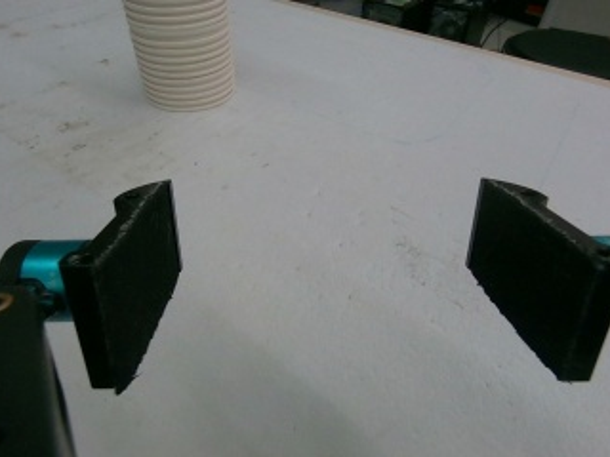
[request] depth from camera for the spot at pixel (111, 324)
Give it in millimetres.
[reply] 74
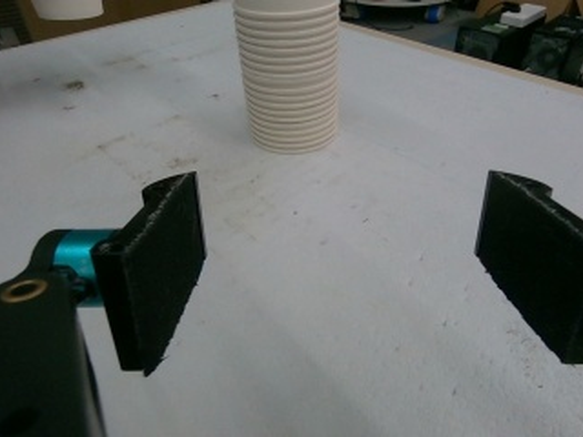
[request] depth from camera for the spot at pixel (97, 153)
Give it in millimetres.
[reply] 318
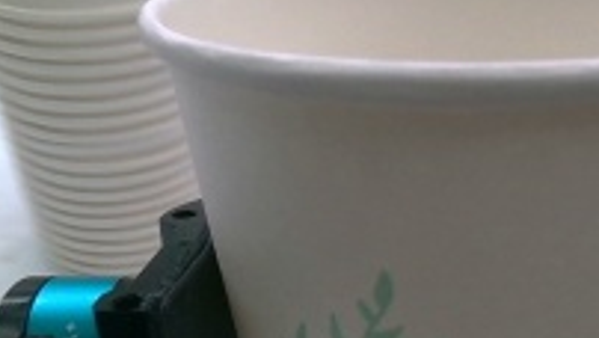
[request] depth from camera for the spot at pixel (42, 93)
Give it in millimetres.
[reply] 204
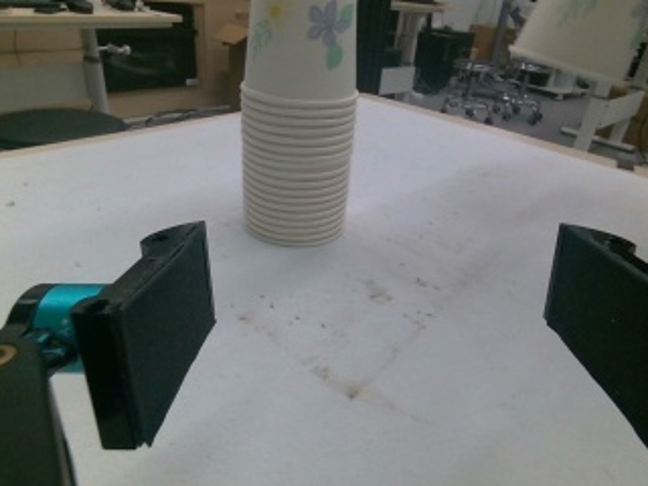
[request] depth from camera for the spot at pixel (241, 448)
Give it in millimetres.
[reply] 165
